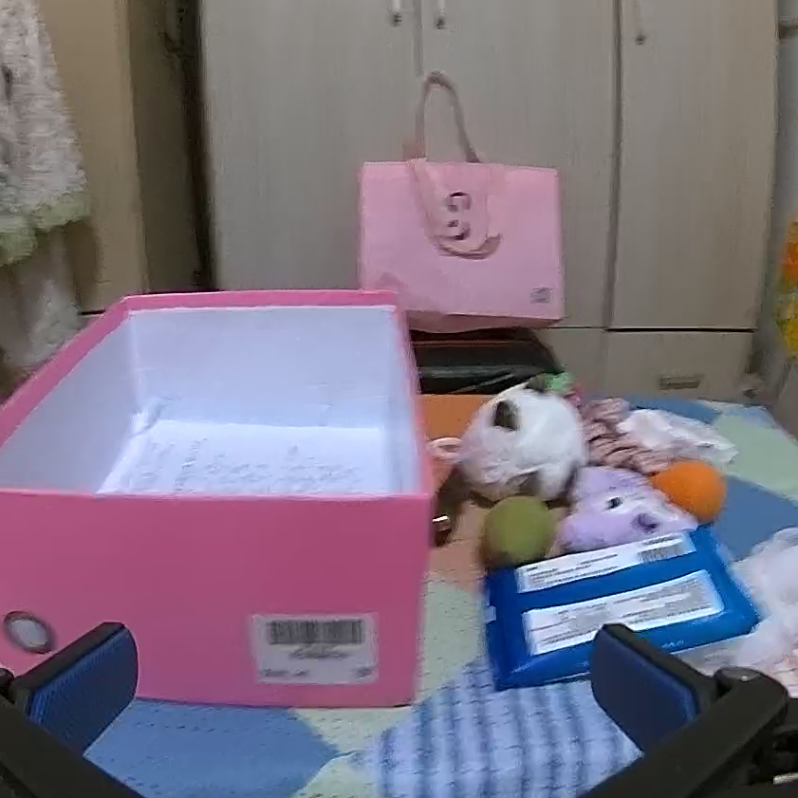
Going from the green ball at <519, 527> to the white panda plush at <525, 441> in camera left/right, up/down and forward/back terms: 15 mm to the right, 46 mm up and 50 mm forward.
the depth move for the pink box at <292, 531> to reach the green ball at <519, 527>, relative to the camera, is farther
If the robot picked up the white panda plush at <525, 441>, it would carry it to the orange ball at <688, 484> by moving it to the right in the frame.
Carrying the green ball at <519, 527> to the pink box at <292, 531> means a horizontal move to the left in the frame.
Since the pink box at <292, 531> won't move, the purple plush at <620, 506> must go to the left in the image to meet it.
